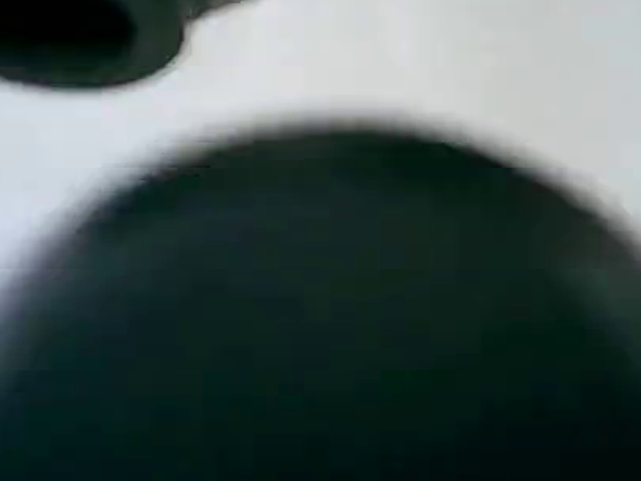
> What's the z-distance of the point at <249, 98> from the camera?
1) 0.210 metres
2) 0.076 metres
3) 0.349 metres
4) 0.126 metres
1
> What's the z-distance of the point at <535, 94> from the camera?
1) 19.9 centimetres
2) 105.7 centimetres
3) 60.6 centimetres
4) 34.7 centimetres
1
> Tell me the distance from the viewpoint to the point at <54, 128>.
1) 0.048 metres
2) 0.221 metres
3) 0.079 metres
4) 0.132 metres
2
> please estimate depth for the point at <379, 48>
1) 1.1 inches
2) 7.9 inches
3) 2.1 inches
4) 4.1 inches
2
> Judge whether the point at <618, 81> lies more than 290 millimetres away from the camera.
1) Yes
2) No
2
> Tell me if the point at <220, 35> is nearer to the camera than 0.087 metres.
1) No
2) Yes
1
